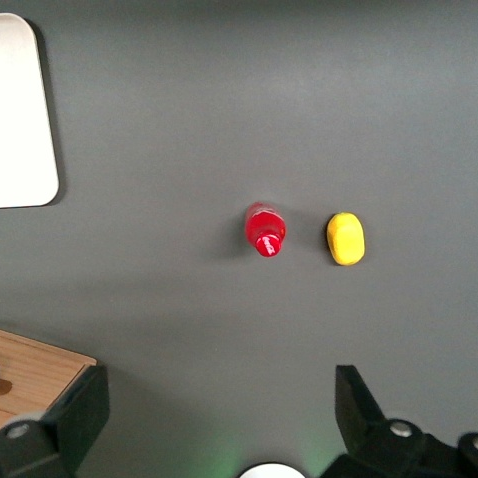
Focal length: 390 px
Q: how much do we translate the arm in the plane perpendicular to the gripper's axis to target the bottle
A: 0.036 metres right; 0.034 metres up
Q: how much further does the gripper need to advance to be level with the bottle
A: around 0.324 metres
